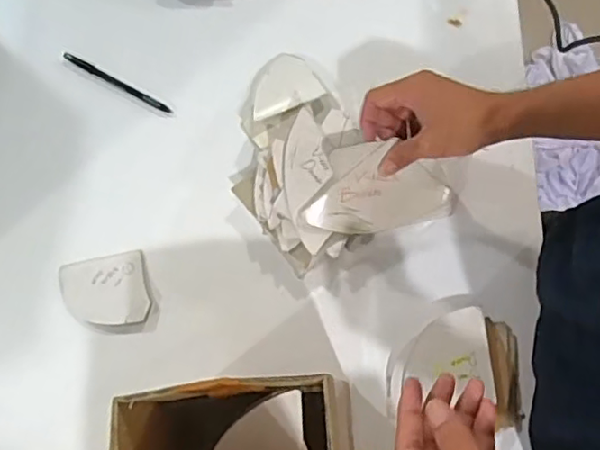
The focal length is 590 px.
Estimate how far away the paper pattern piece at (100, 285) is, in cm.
58.6
